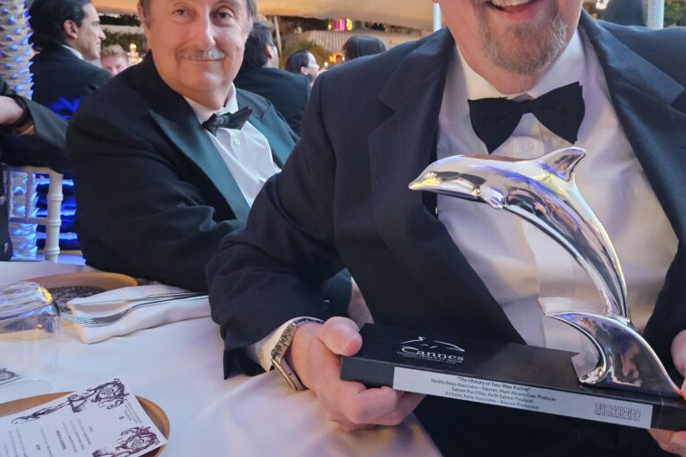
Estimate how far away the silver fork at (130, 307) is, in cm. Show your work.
Opposite edges: (62, 314), (207, 305)
Actual size ≈ 25.9 cm
Size in the image = √((207 - 62)² + (314 - 305)²) = 145 px
Focal length ≈ 630 px
Depth = focal length · actual size / size in the image = 630 · 25.9 / 145 = 112.5 cm
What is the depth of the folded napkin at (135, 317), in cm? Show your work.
Opposite edges: (66, 325), (203, 294)
Actual size ≈ 25.7 cm
Size in the image = √((203 - 66)² + (325 - 294)²) = 140 px
Depth = focal length · actual size / size in the image = 630 · 25.7 / 140 = 115.7 cm
